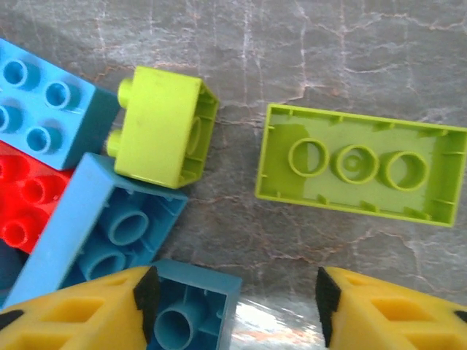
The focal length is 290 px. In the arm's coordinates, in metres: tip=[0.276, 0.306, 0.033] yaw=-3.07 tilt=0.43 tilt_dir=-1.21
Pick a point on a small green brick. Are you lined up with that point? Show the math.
Small green brick: pixel (160, 127)
Going straight down, the gripper lands at: (243, 260)
Error right in the picture ≈ -0.020 m
Error up in the picture ≈ 0.048 m
Picture right, in the arm's axes = (cos(yaw), sin(yaw)) = (cos(-3.07), sin(-3.07)) = (-0.997, -0.072)
Picture up, in the arm's axes = (-sin(yaw), cos(yaw)) = (0.072, -0.997)
Move = error right · picture right + error up · picture up = -0.020 · (-0.997, -0.072) + 0.048 · (0.072, -0.997) = (0.023, -0.046) m
Target = tip + move = (0.276, 0.306) + (0.023, -0.046) = (0.299, 0.260) m
Distance to move = √(0.023² + (-0.046)²) = 0.051 m
Lined up (within 0.02 m)? 0.051 ≥ 0.02, so no
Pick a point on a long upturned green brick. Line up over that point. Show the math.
Long upturned green brick: pixel (361, 164)
Going straight down, the gripper lands at: (243, 260)
Error right in the picture ≈ 0.042 m
Error up in the picture ≈ 0.037 m
Picture right, in the arm's axes = (cos(yaw), sin(yaw)) = (cos(-3.07), sin(-3.07)) = (-0.997, -0.072)
Picture up, in the arm's axes = (-sin(yaw), cos(yaw)) = (0.072, -0.997)
Move = error right · picture right + error up · picture up = 0.042 · (-0.997, -0.072) + 0.037 · (0.072, -0.997) = (-0.039, -0.040) m
Target = tip + move = (0.276, 0.306) + (-0.039, -0.040) = (0.237, 0.266) m
Distance to move = √((-0.039)² + (-0.040)²) = 0.056 m
Lined up before moving (within 0.02 m)? 0.056 ≥ 0.02, so no
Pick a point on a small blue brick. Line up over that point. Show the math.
Small blue brick: pixel (188, 306)
Going straight down, the gripper lands at: (243, 260)
Error right in the picture ≈ -0.017 m
Error up in the picture ≈ -0.012 m
Picture right, in the arm's axes = (cos(yaw), sin(yaw)) = (cos(-3.07), sin(-3.07)) = (-0.997, -0.072)
Picture up, in the arm's axes = (-sin(yaw), cos(yaw)) = (0.072, -0.997)
Move = error right · picture right + error up · picture up = -0.017 · (-0.997, -0.072) + (-0.012) · (0.072, -0.997) = (0.016, 0.013) m
Target = tip + move = (0.276, 0.306) + (0.016, 0.013) = (0.292, 0.319) m
Distance to move = √(0.016² + 0.013²) = 0.021 m
Lined up before moving (within 0.02 m)? 0.021 ≥ 0.02, so no
